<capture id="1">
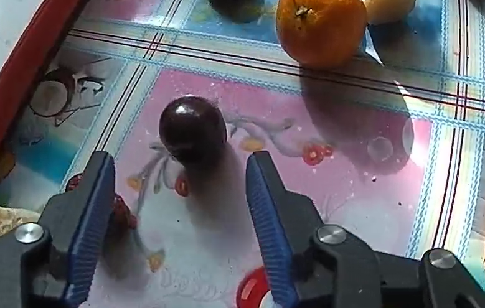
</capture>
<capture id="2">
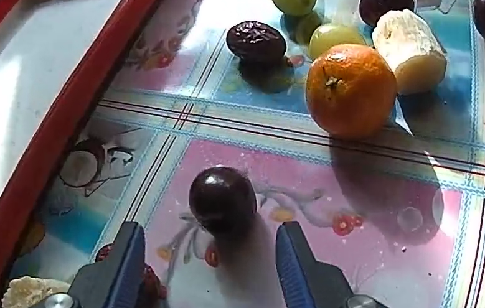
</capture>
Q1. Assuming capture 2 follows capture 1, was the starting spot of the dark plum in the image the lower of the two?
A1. No.

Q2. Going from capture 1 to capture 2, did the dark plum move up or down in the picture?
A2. Down.

